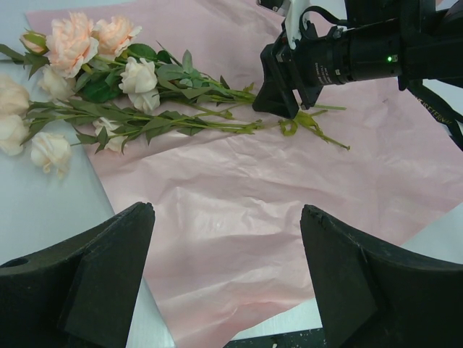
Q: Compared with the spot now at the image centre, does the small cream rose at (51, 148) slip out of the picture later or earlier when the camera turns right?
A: Earlier.
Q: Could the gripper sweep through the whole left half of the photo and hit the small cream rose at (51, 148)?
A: Yes.
